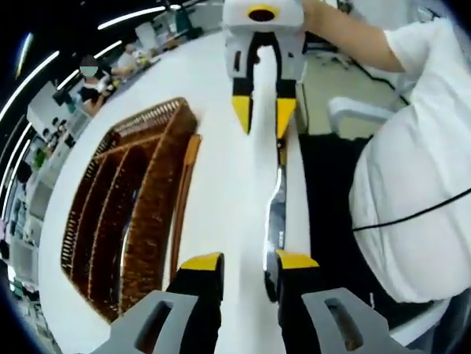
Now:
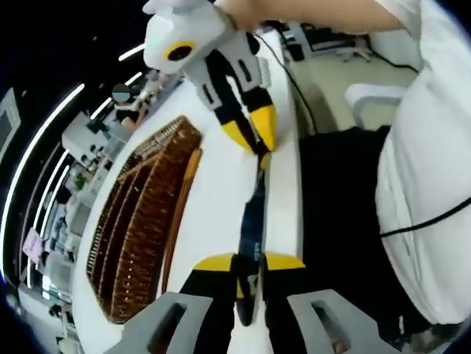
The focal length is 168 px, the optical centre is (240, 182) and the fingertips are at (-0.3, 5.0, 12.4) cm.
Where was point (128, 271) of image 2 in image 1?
[131, 265]
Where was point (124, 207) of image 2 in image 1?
[111, 192]
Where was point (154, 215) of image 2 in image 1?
[154, 202]
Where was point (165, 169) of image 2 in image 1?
[166, 152]
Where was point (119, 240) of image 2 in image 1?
[110, 229]
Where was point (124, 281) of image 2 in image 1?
[129, 279]
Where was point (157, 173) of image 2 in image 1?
[159, 156]
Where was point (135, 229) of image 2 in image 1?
[138, 218]
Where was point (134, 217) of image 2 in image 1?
[137, 204]
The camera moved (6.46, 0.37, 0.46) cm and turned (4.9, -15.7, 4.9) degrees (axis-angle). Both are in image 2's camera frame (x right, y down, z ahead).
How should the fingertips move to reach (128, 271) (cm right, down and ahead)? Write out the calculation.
In image 1: (131, 265)
Lens distortion: too large to triangulate
Depth ≈ 14.1 cm
Right of the camera ≈ -13.1 cm
Down from the camera ≈ 10.3 cm
Offset = (right, down, depth) - fingertips = (-13.1, 10.3, 14.1) - (-0.3, 5.0, 12.4) = (-12.8, 5.3, 1.7) cm
Is that point where the fingertips would close? no
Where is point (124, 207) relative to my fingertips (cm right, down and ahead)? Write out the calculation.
In image 1: (111, 192)
Lens distortion: large, but it has little effect on this depth
With the camera's turn undone = (111, 192) rotated by (-4.9, 15.7, -4.9) degrees = (173, 212)
Parallax in x = 173 - 124 = 49 px
Pixels from centre = 173 - 240 = -67 px
Depth = (focal length * move right - pixels from centre * move ahead) / parallax = (168 * 6.46 - (-67) * 0.46) / 49 = (1085.28 - (-30.82)) / 49 = 1116.1 / 49 = 22.8 cm
Right of the camera ≈ -19.5 cm
Down from the camera ≈ 4.2 cm
Offset = (right, down, depth) - fingertips = (-19.5, 4.2, 22.8) - (-0.3, 5.0, 12.4) = (-19.2, -0.8, 10.4) cm
Is that point where the fingertips would close? no
